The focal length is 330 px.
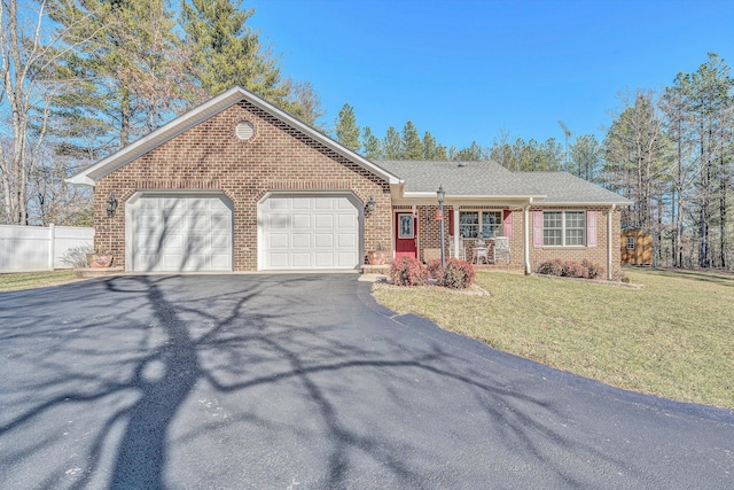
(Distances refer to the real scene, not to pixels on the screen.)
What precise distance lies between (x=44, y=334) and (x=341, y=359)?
392cm

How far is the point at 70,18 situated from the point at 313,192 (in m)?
15.6

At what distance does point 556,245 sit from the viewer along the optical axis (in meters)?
13.6

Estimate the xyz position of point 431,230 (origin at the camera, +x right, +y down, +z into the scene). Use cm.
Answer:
(255, -59, 1284)

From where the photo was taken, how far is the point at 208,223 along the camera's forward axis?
952 cm

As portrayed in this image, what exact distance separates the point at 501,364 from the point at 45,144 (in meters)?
22.8

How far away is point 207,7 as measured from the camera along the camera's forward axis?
1972 centimetres

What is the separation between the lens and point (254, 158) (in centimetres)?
941

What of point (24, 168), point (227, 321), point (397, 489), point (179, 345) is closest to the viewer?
point (397, 489)

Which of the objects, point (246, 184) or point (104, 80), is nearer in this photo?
point (246, 184)

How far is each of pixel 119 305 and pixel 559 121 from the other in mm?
40177

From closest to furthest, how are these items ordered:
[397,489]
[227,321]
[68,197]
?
[397,489] → [227,321] → [68,197]

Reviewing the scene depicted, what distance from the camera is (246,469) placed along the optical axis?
1911 millimetres

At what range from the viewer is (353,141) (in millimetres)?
30109

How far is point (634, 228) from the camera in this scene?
2089 centimetres

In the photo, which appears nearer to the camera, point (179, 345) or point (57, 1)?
point (179, 345)

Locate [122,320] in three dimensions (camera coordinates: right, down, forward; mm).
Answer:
(-3574, 1105, 4754)

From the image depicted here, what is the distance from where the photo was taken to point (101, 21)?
1541cm

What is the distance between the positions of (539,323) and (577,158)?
1409 inches

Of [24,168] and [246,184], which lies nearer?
[246,184]

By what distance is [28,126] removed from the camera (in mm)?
14922

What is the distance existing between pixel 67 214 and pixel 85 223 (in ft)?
3.03

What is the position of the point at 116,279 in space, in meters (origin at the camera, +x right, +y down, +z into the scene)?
(-6.31, 0.87, 8.20)
